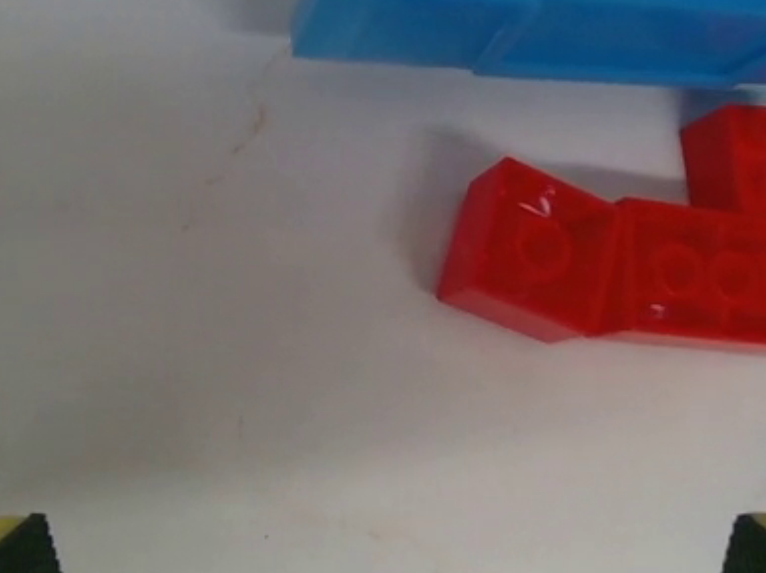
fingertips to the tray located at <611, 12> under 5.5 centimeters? Nope.
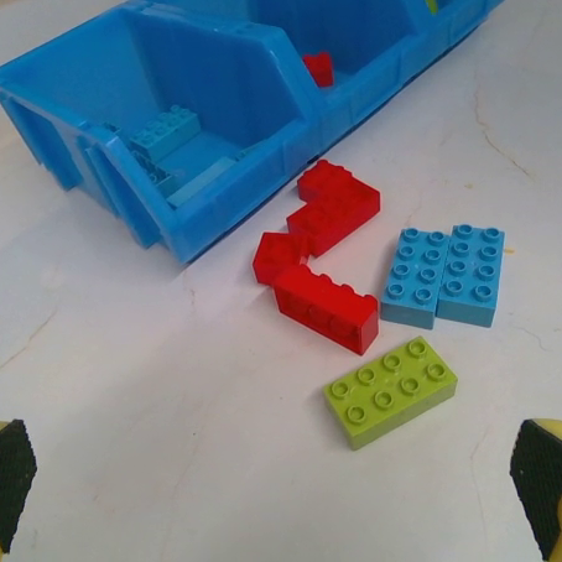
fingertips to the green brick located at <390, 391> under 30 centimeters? Yep.
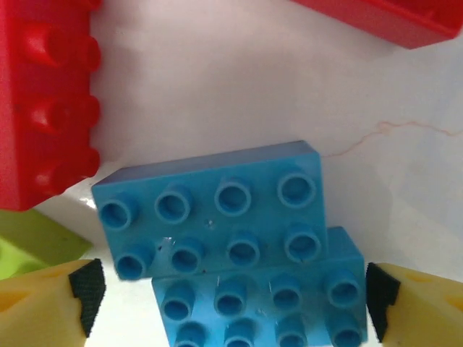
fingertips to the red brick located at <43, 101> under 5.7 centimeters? Nope.
